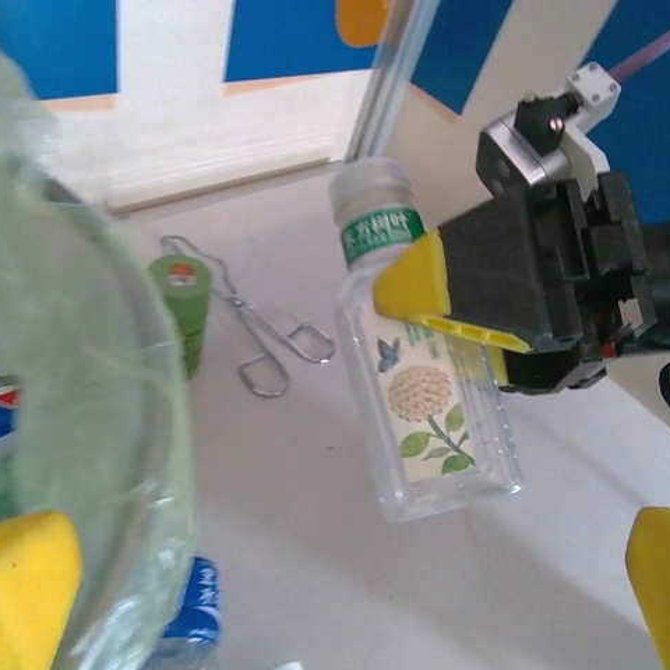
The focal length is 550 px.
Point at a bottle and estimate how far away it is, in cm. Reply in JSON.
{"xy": [427, 394], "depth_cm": 21.4}
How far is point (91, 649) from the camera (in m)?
0.106
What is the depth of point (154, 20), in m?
0.512
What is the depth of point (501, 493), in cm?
20.8
